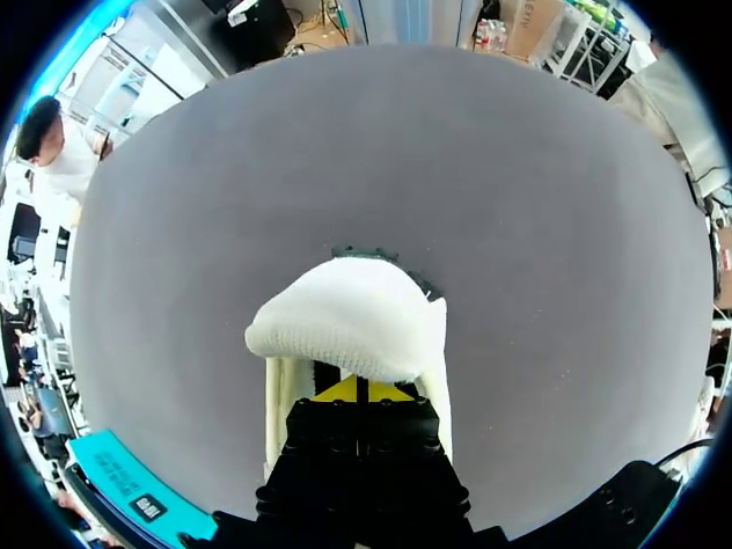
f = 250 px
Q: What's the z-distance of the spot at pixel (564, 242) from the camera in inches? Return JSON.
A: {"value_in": 6.0}
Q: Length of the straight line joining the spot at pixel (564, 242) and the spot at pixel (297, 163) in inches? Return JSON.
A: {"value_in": 9.3}
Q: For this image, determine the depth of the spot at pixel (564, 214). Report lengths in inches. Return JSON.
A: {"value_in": 6.1}
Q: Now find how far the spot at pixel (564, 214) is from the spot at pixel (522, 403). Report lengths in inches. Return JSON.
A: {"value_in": 6.3}
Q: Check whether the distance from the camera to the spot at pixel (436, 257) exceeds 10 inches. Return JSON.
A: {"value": false}
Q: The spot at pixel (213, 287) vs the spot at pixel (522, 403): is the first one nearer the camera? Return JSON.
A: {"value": false}
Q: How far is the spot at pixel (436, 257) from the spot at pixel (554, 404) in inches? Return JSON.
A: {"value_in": 6.5}
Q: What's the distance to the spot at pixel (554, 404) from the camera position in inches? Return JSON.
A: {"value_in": 5.4}
